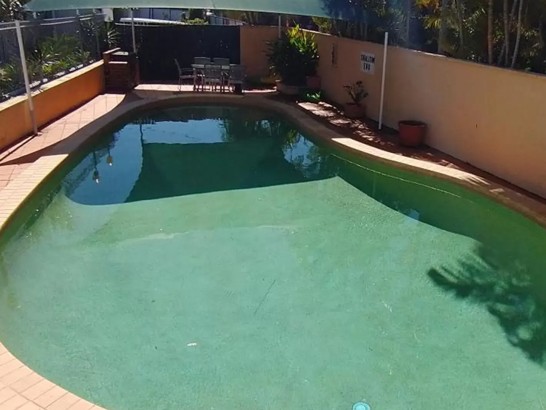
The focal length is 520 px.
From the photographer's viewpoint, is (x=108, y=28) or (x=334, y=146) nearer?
(x=334, y=146)

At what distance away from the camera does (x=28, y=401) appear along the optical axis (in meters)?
3.75

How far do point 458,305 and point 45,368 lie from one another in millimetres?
4086

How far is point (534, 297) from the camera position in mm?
5620

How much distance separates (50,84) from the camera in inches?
468

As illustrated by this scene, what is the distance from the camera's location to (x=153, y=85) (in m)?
16.7

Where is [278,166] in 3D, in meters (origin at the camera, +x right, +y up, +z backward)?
(0.16, 0.75, -10.19)

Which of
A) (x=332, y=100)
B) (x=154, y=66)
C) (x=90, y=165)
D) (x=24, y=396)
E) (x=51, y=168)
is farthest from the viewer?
(x=154, y=66)

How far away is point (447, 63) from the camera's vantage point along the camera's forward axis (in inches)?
379

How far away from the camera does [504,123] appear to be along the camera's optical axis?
8379mm

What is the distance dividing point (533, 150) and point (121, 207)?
21.3ft

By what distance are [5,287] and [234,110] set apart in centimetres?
906

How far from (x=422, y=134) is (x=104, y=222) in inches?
249

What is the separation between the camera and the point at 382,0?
1311 centimetres

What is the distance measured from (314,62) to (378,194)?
24.4 ft

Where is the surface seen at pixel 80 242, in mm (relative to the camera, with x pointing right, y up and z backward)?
(-2474, -488, -7117)

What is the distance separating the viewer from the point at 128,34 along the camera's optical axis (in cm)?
1718

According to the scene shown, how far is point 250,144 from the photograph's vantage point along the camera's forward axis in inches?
454

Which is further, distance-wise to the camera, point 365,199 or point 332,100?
point 332,100

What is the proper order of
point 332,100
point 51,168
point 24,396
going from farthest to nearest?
point 332,100 → point 51,168 → point 24,396

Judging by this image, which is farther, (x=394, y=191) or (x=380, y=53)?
(x=380, y=53)

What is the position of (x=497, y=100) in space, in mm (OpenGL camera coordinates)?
(3820, 1781, -8467)

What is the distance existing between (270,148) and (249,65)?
293 inches
